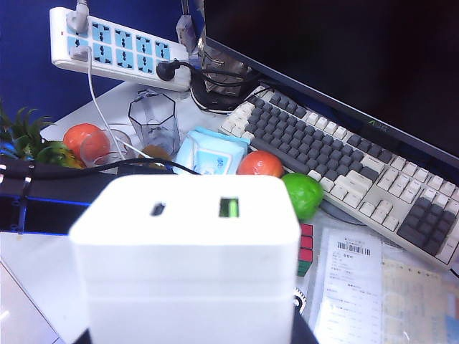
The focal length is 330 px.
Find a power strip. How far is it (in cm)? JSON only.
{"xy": [126, 53], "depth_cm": 62.3}
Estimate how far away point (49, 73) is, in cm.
61.9
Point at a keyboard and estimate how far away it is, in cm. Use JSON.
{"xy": [392, 195], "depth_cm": 53.0}
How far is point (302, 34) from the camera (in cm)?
41.4
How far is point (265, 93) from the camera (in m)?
0.67
